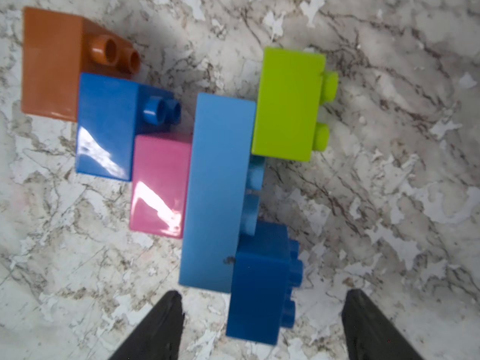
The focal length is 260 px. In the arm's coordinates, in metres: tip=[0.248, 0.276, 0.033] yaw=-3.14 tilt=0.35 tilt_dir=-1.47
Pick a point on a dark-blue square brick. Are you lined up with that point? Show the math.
Dark-blue square brick: at (261, 282)
Going straight down, the gripper lands at: (258, 308)
Error right in the image ≈ 0.001 m
Error up in the image ≈ 0.011 m
Image right, in the arm's axes = (cos(yaw), sin(yaw)) = (cos(-3.14), sin(-3.14)) = (-1.000, -0.002)
Image up, in the arm's axes = (-sin(yaw), cos(yaw)) = (0.002, -1.000)
Move = error right · image right + error up · image up = 0.001 · (-1.000, -0.002) + 0.011 · (0.002, -1.000) = (-0.001, -0.011) m
New position = tip + move = (0.248, 0.276) + (-0.001, -0.011) = (0.247, 0.265) m
Length of the move = √((-0.001)² + (-0.011)²) = 0.011 m
Lined up (within 0.02 m)? 0.011 < 0.02, so yes
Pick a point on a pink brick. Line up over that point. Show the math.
Pink brick: at (160, 184)
Going straight down, the gripper lands at: (258, 308)
Error right in the image ≈ -0.034 m
Error up in the image ≈ 0.044 m
Image right, in the arm's axes = (cos(yaw), sin(yaw)) = (cos(-3.14), sin(-3.14)) = (-1.000, -0.002)
Image up, in the arm's axes = (-sin(yaw), cos(yaw)) = (0.002, -1.000)
Move = error right · image right + error up · image up = -0.034 · (-1.000, -0.002) + 0.044 · (0.002, -1.000) = (0.034, -0.044) m
New position = tip + move = (0.248, 0.276) + (0.034, -0.044) = (0.282, 0.232) m
Length of the move = √(0.034² + (-0.044)²) = 0.056 m
Lined up before moving (within 0.02 m)? 0.056 ≥ 0.02, so no
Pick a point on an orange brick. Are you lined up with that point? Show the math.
Orange brick: at (55, 64)
Going straight down, the gripper lands at: (258, 308)
Error right in the image ≈ -0.068 m
Error up in the image ≈ 0.081 m
Image right, in the arm's axes = (cos(yaw), sin(yaw)) = (cos(-3.14), sin(-3.14)) = (-1.000, -0.002)
Image up, in the arm's axes = (-sin(yaw), cos(yaw)) = (0.002, -1.000)
Move = error right · image right + error up · image up = -0.068 · (-1.000, -0.002) + 0.081 · (0.002, -1.000) = (0.068, -0.081) m
New position = tip + move = (0.248, 0.276) + (0.068, -0.081) = (0.316, 0.195) m
Length of the move = √(0.068² + (-0.081)²) = 0.106 m
Lined up (within 0.02 m)? 0.106 ≥ 0.02, so no
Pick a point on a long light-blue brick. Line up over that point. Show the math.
Long light-blue brick: at (217, 188)
Going straight down, the gripper lands at: (258, 308)
Error right in the image ≈ -0.014 m
Error up in the image ≈ 0.043 m
Image right, in the arm's axes = (cos(yaw), sin(yaw)) = (cos(-3.14), sin(-3.14)) = (-1.000, -0.002)
Image up, in the arm's axes = (-sin(yaw), cos(yaw)) = (0.002, -1.000)
Move = error right · image right + error up · image up = -0.014 · (-1.000, -0.002) + 0.043 · (0.002, -1.000) = (0.014, -0.043) m
New position = tip + move = (0.248, 0.276) + (0.014, -0.043) = (0.262, 0.233) m
Length of the move = √(0.014² + (-0.043)²) = 0.045 m
Lined up before moving (within 0.02 m)? 0.045 ≥ 0.02, so no
